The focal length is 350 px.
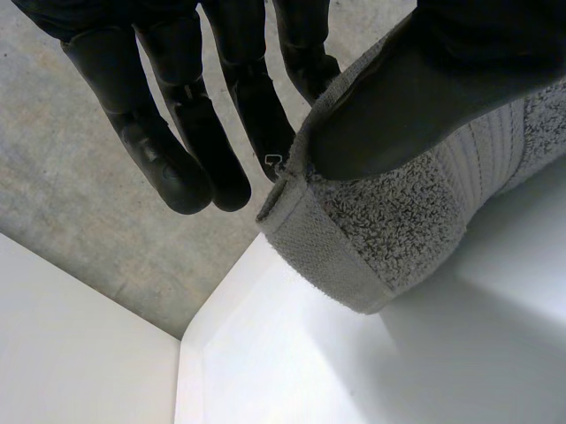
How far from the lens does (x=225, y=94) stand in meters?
0.60

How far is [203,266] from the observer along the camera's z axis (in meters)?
0.64

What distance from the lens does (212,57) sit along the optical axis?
1.926ft

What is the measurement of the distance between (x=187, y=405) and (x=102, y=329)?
188 millimetres

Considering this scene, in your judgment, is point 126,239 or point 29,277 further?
point 126,239

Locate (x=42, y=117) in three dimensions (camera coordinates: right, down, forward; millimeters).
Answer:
(-382, -154, 543)

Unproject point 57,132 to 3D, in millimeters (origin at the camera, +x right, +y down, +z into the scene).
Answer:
(-362, -133, 551)

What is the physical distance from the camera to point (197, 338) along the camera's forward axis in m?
0.55

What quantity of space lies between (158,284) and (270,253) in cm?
24.0

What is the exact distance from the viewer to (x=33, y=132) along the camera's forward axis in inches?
21.41

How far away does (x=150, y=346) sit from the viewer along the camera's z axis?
0.56m

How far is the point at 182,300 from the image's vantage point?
0.65m

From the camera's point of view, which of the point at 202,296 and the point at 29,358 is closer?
the point at 29,358

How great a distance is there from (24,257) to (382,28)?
73.5 centimetres

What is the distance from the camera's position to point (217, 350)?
0.45m

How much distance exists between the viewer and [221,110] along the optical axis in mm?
605

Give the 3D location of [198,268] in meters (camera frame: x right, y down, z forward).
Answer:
(-0.158, 0.100, 0.642)

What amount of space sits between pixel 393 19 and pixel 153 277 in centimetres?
65.7

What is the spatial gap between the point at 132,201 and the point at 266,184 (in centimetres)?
23.7

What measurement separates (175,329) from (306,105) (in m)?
0.49

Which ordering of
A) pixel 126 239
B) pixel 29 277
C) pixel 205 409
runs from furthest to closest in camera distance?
1. pixel 126 239
2. pixel 29 277
3. pixel 205 409

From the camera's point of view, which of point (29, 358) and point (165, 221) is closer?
point (29, 358)

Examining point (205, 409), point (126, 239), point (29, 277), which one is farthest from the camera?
point (126, 239)
